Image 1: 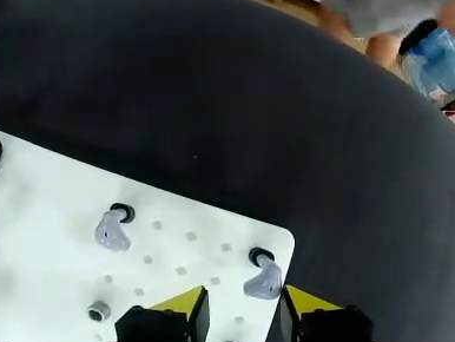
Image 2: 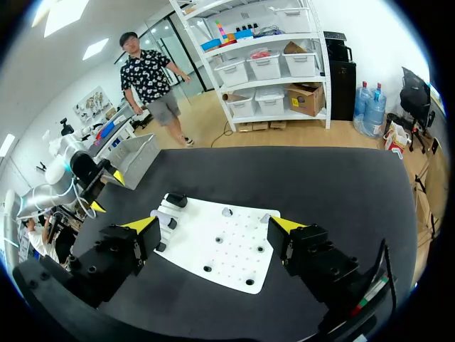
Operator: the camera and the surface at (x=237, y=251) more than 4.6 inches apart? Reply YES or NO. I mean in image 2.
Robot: YES
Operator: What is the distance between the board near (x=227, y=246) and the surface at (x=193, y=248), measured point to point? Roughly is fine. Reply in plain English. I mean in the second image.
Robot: Just about 3 inches.
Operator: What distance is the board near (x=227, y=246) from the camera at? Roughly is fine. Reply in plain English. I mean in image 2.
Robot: 10 inches.
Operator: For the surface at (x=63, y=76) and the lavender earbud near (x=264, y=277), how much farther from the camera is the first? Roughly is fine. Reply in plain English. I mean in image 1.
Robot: The gap is 2 inches.
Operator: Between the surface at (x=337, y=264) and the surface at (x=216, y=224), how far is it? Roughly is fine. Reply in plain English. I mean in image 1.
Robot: My estimate is 3 inches.
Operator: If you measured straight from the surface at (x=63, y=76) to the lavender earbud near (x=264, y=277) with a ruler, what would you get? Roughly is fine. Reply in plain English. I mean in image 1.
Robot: I get 8 inches.
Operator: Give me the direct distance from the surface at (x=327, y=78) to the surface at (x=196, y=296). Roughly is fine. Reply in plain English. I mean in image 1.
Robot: approx 7 inches
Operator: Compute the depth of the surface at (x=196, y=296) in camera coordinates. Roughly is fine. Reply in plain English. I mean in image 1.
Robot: 3 inches, roughly.
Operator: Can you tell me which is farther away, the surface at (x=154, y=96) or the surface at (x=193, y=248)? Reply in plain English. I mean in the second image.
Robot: That's the surface at (x=154, y=96).
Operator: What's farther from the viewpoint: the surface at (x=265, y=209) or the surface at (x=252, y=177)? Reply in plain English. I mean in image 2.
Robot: The surface at (x=252, y=177) is further.
